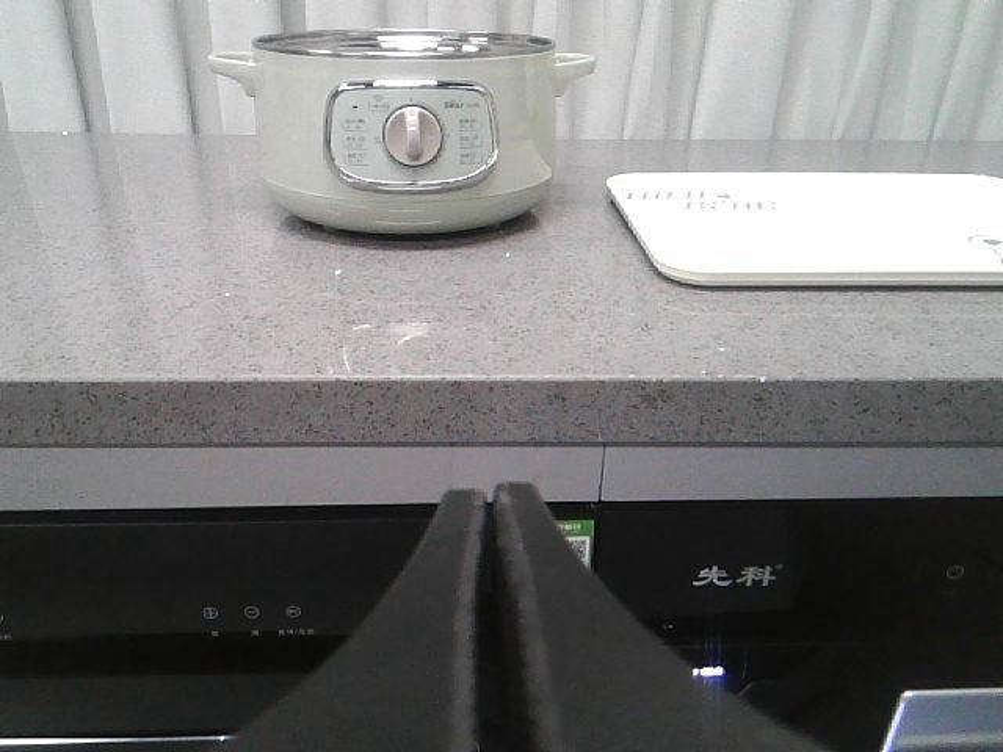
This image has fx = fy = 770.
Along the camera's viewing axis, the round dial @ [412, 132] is 521mm out.
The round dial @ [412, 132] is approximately 38mm in width.
